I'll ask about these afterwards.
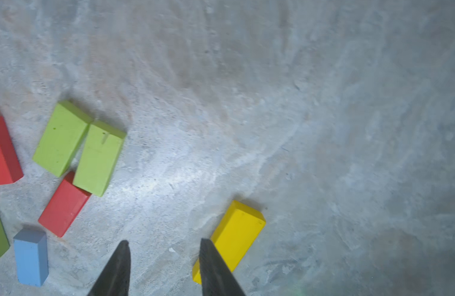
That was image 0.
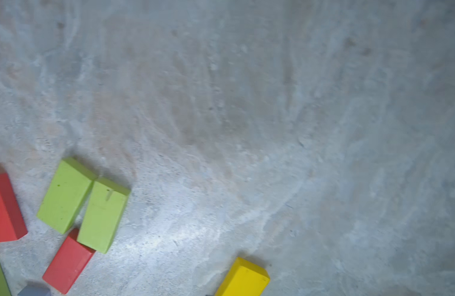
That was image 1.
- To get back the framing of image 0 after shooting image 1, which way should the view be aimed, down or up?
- Down
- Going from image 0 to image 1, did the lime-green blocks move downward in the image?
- Yes
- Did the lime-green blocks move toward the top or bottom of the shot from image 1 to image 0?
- Top
